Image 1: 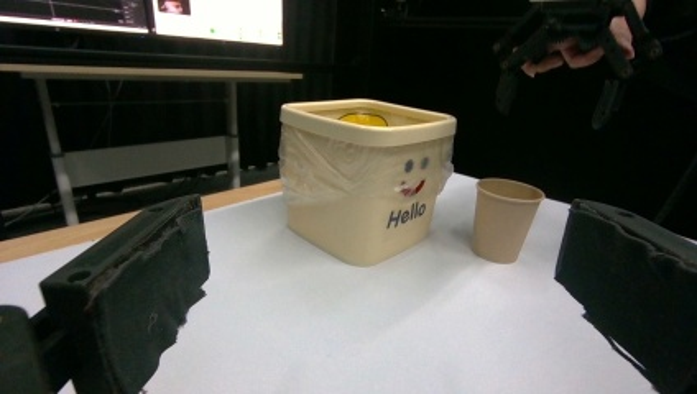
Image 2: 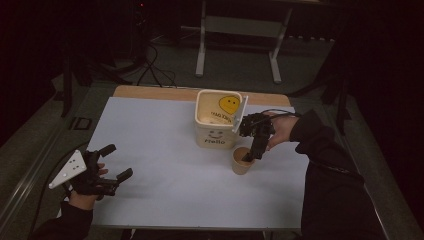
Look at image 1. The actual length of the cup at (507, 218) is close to 9.7 centimeters.
